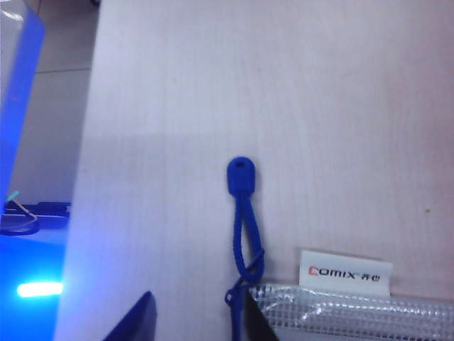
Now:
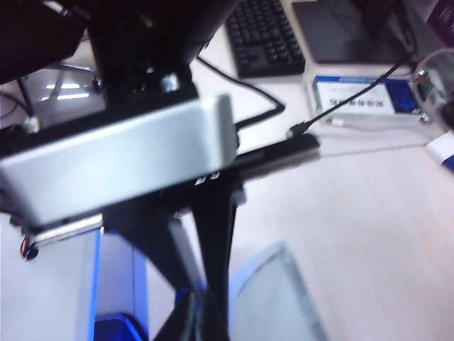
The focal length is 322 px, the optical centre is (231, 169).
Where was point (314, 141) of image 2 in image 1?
moved
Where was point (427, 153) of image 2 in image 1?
out of view
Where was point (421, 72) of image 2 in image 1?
out of view
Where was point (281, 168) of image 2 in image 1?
moved
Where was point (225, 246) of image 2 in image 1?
moved
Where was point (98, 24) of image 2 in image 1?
moved
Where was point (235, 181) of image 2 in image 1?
moved
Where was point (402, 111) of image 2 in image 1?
out of view
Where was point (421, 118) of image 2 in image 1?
out of view
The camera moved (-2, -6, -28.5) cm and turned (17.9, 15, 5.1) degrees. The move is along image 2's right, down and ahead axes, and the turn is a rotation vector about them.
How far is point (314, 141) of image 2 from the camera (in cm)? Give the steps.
In image 1: it moved, so can't triangulate
Depth by eye ≈ 18.4 cm
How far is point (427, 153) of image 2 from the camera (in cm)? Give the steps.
In image 1: out of view, so can't triangulate
Depth by eye ≈ 56.2 cm
